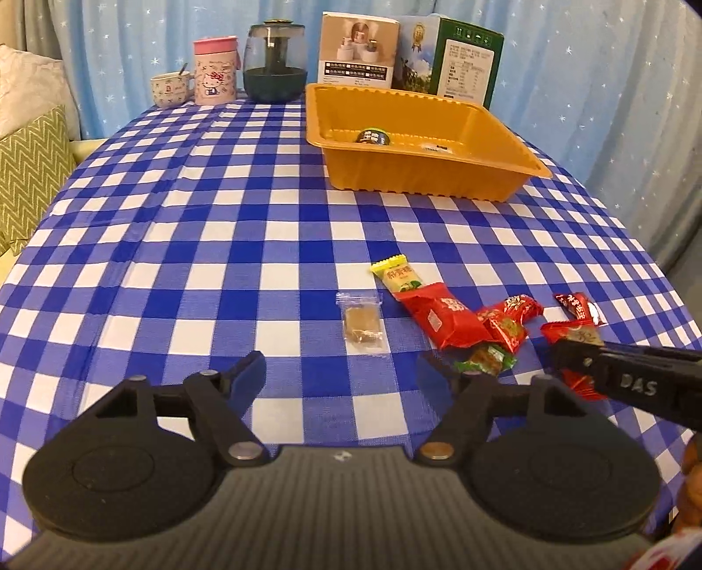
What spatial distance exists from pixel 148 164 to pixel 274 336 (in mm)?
308

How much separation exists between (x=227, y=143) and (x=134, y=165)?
0.13m

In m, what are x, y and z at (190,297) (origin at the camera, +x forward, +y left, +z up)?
(0.216, 0.107, -0.014)

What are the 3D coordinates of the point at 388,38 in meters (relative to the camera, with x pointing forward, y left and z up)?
(0.453, -0.081, 0.412)

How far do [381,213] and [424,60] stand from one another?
342 mm

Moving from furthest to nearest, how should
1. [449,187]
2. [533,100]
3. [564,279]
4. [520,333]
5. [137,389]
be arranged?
1. [533,100]
2. [449,187]
3. [564,279]
4. [520,333]
5. [137,389]

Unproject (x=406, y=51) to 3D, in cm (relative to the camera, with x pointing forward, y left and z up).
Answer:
(50.1, -12.1, 42.3)

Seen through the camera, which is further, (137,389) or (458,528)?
(137,389)

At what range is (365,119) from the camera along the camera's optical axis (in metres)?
0.43

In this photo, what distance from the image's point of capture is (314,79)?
2.075 ft

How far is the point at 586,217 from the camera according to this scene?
0.37 m

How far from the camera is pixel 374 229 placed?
0.947 feet

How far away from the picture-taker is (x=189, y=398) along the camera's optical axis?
79mm

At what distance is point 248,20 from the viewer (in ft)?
2.13

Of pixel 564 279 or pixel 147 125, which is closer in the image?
pixel 564 279

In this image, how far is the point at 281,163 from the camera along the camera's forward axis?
364 millimetres

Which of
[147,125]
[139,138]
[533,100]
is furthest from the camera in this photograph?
[533,100]

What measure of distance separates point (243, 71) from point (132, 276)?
1.667ft

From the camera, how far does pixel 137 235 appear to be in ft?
0.83

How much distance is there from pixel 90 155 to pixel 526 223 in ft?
2.01

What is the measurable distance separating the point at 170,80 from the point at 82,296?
20.27 inches

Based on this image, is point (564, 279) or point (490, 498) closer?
point (490, 498)

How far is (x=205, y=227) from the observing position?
0.27m
